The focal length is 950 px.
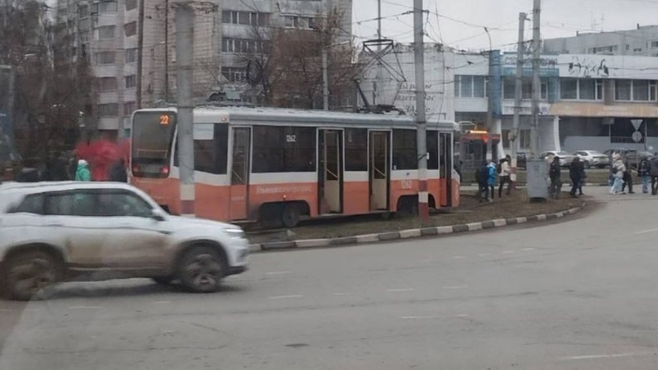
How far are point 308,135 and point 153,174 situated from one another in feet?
14.2

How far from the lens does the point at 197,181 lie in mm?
21844

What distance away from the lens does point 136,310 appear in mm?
11656

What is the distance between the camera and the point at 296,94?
47469 millimetres

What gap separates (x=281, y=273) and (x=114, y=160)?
29.3 feet

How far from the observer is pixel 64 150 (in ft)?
81.9

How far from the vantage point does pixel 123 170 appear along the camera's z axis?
2325cm

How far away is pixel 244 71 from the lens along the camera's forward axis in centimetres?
4803

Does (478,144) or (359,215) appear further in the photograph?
(478,144)

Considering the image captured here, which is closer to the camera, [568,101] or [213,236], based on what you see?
[213,236]

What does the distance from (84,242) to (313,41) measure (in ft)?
118

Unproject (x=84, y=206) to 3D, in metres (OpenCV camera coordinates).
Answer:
(-3.30, 0.29, 12.79)

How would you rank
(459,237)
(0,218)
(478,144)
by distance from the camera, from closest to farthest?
(0,218) < (459,237) < (478,144)

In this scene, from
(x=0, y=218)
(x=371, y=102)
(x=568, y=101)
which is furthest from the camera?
(x=568, y=101)

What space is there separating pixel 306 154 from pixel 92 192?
464 inches

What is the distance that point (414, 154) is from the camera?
91.0 ft

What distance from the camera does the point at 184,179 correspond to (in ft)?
63.5

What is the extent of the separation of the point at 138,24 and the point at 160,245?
1714 cm

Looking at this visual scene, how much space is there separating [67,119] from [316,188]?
6662 mm

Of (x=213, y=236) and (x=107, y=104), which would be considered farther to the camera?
(x=107, y=104)

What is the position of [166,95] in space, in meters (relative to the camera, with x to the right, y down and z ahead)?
(-5.49, -3.01, 32.03)

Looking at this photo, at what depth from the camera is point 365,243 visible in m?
22.1

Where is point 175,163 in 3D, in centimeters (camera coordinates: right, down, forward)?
(-354, -49, 2194)
